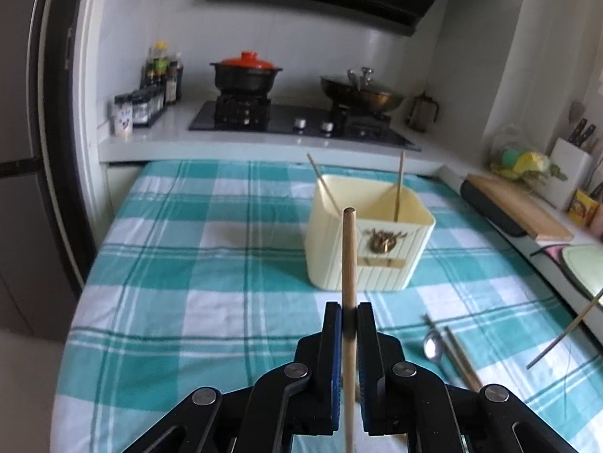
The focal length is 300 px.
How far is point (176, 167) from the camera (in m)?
0.63
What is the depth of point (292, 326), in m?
0.36
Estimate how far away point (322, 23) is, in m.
1.03
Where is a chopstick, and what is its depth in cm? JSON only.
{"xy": [320, 180], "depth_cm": 43.6}
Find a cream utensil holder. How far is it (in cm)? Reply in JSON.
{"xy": [389, 248], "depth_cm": 39.9}
